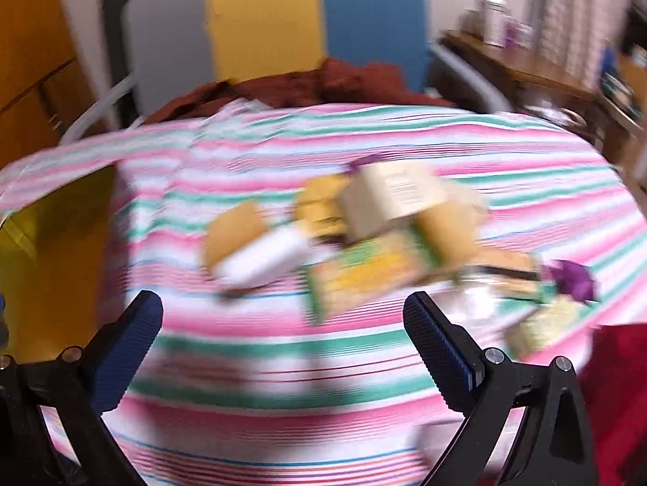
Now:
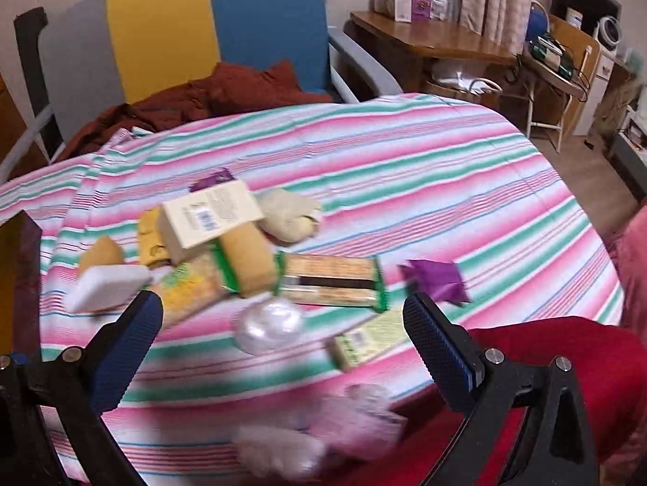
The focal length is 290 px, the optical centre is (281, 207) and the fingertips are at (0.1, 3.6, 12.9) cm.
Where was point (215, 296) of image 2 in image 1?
[413, 276]
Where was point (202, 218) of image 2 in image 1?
[402, 190]
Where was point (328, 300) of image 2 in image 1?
[500, 290]
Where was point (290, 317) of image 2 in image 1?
[489, 301]
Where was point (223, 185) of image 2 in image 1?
[405, 164]
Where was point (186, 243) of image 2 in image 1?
[390, 215]
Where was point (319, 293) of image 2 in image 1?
[497, 282]
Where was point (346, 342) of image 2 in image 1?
[528, 327]
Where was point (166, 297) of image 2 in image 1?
[351, 275]
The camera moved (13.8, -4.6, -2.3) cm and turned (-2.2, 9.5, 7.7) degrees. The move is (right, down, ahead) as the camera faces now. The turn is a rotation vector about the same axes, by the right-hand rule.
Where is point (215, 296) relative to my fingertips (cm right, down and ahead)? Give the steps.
Match in image 1: (413, 276)
Lens distortion: too large to triangulate
Estimated depth ≈ 25.7 cm
Right of the camera ≈ -6.2 cm
Down from the camera ≈ 8.3 cm
Offset = (right, down, depth) - fingertips = (-6.2, 8.3, 25.7) - (0.1, 3.6, 12.9) = (-6.3, 4.7, 12.8) cm
Is that point where the fingertips would close? no
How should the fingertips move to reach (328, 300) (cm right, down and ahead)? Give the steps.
Match in image 1: (500, 290)
Lens distortion: too large to triangulate
Estimated depth ≈ 26.5 cm
Right of the camera ≈ 4.5 cm
Down from the camera ≈ 8.8 cm
Offset = (right, down, depth) - fingertips = (4.5, 8.8, 26.5) - (0.1, 3.6, 12.9) = (4.4, 5.2, 13.6) cm
Is that point where the fingertips would close? no
